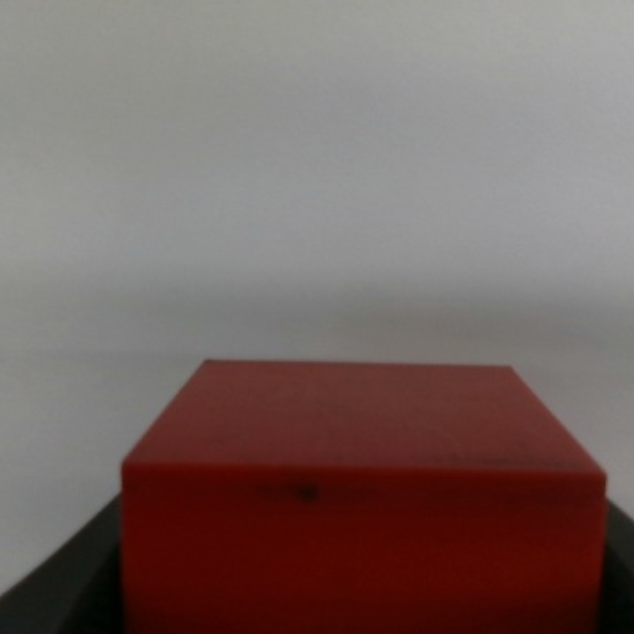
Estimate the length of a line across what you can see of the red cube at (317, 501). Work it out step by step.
Physical size: about 5.4 cm
Edge pixels: (121, 501), (604, 501)
Size in pixels = 604 - 121 = 483 px
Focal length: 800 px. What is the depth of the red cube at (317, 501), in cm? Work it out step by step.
Distance from the camera = focal length * physical size / size in pixels = 800 * 5.4 / 483 = 8.9 cm
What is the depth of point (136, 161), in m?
0.168
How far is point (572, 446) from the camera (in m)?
0.103
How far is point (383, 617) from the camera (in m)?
0.089
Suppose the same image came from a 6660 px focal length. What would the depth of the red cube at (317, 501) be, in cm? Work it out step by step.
Distance from the camera = focal length * physical size / size in pixels = 6660 * 5.4 / 483 = 74.5 cm
